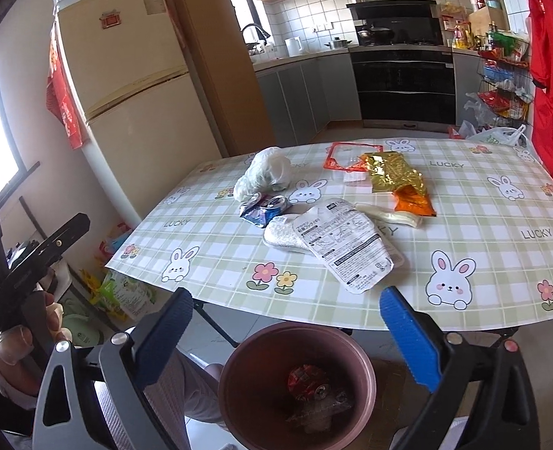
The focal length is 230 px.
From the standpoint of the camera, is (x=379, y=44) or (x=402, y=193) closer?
(x=402, y=193)

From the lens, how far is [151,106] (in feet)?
2.295

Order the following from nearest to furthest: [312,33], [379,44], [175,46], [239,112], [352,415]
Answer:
[352,415]
[175,46]
[239,112]
[379,44]
[312,33]

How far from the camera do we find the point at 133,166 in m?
0.702

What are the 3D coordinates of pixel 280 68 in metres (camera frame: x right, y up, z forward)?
(0.015, 1.070, 1.343)

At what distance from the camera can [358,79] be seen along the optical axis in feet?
5.635

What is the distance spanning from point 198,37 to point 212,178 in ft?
2.096

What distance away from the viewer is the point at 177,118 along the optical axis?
807 millimetres

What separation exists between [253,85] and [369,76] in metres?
1.269

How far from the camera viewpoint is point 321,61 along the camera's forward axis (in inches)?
68.82

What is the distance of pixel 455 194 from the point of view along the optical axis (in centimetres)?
36.6

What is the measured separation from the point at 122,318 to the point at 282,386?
1.001 metres

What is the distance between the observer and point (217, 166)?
81.2cm

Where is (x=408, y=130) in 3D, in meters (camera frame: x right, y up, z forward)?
(1.197, 0.872, 1.771)

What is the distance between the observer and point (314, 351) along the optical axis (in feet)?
1.441

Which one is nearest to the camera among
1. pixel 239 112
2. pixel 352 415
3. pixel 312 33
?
pixel 352 415

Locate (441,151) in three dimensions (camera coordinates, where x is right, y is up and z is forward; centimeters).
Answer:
(44.5, 20.1, 49.8)

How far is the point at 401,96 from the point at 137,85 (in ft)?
6.543

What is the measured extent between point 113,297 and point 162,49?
110.0cm

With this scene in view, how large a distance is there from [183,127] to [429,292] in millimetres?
957

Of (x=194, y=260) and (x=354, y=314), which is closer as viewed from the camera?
(x=354, y=314)

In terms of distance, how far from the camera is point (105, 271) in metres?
1.099

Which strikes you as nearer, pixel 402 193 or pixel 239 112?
pixel 402 193
